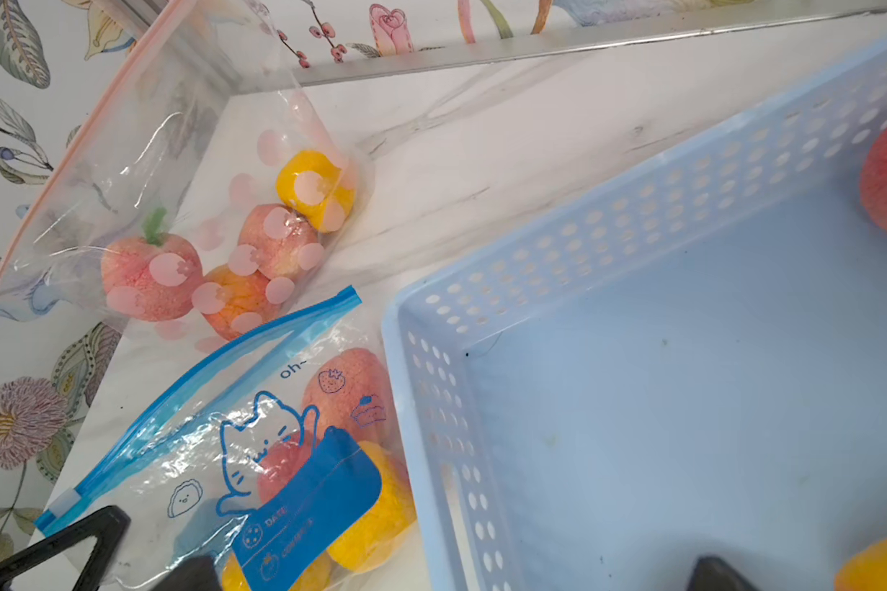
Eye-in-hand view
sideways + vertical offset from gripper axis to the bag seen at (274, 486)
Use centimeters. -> Left by 10.9 centimeters and down by 13.3 centimeters.
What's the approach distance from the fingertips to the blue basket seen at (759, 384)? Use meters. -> 0.158 meters.
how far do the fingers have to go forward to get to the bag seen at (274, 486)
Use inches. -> 6.2 inches.
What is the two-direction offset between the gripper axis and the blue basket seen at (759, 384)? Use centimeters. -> Right by 16.7 centimeters and down by 6.1 centimeters.
